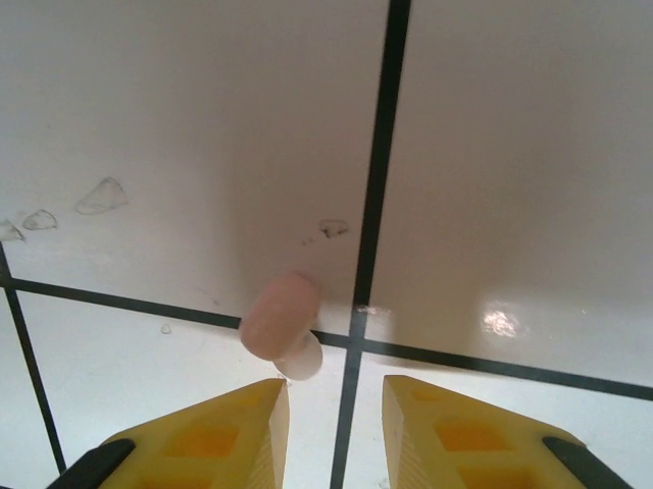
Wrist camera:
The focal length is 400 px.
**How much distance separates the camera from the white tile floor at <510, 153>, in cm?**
around 7.7 cm

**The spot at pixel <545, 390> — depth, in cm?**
around 9.7 cm

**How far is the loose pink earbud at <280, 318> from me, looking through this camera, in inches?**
around 3.7 in

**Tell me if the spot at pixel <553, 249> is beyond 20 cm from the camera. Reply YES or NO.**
NO

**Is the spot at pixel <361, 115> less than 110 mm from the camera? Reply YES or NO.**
YES

